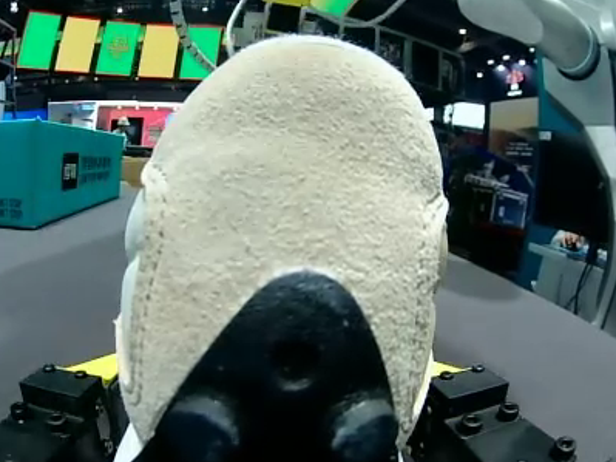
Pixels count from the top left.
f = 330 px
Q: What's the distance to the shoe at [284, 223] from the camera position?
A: 0.2 ft.
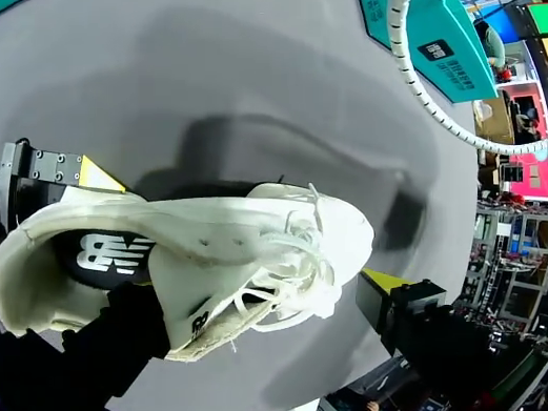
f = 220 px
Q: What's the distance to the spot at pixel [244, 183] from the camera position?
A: 0.6 ft.
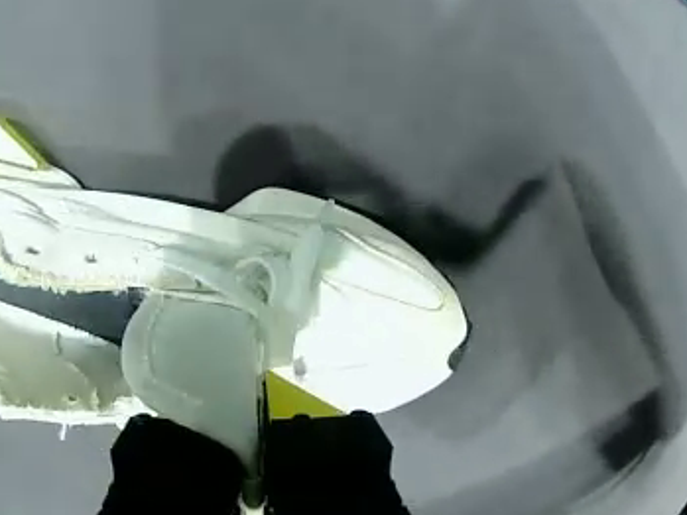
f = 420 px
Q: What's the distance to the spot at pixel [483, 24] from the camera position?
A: 0.6 ft.
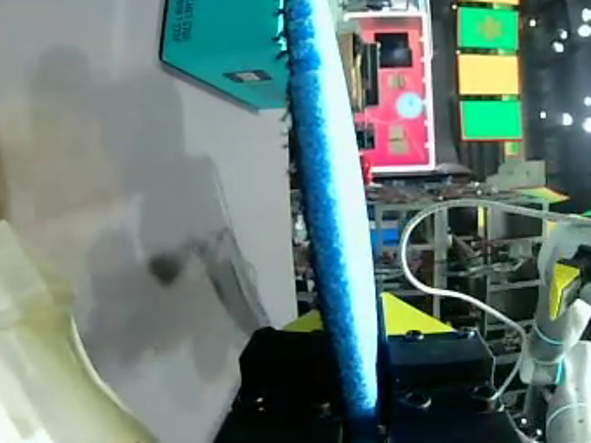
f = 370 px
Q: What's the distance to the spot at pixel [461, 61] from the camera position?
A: 18.7 ft.
